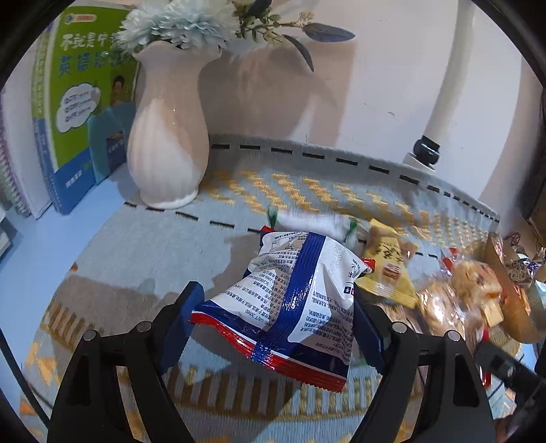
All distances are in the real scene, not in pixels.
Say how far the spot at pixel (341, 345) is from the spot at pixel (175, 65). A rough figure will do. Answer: about 22 cm
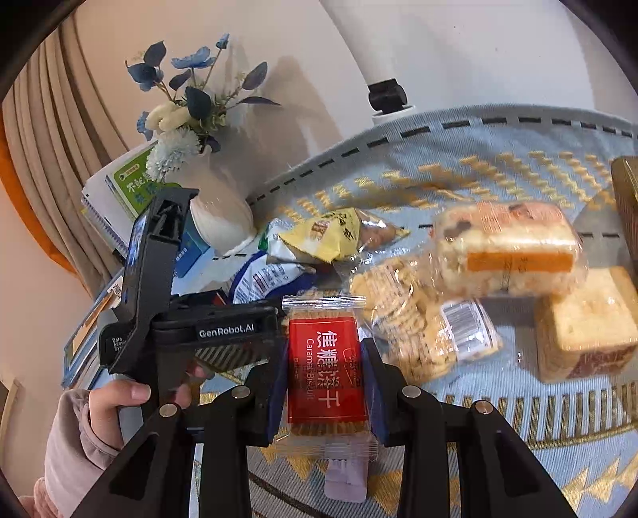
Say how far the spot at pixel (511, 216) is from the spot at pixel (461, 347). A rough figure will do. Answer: about 7 cm
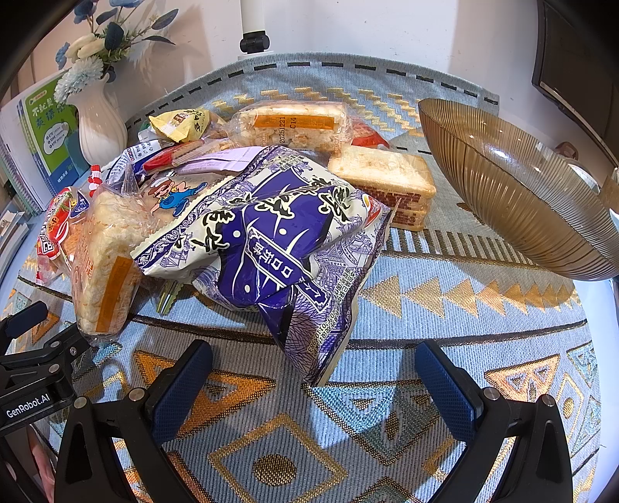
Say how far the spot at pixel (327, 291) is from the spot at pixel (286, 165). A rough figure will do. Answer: about 7 cm
